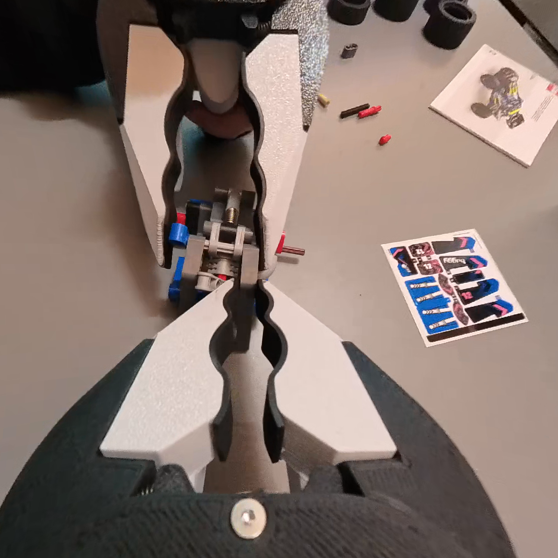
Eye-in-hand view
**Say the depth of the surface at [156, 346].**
I'd estimate 0.086 m.

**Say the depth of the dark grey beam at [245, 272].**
I'd estimate 0.140 m.

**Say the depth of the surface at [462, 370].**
I'd estimate 0.204 m.

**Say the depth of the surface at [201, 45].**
I'd estimate 0.160 m.

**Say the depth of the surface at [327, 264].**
I'd estimate 0.219 m.

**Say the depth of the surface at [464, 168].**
I'd estimate 0.292 m.

